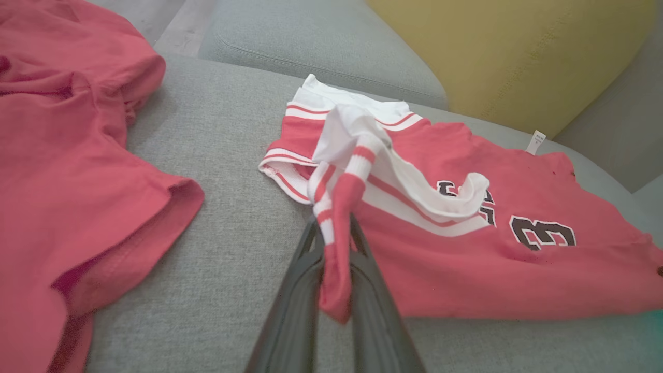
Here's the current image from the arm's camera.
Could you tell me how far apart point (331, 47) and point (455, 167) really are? approximately 39.5 centimeters
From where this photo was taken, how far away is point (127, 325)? approximately 10.9 centimeters
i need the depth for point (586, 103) approximately 59.9 centimeters
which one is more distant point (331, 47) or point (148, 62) point (331, 47)
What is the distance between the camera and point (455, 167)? approximately 25.1 centimeters
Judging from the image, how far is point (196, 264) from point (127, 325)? approximately 3.7 centimeters
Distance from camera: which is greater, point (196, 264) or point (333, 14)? point (333, 14)
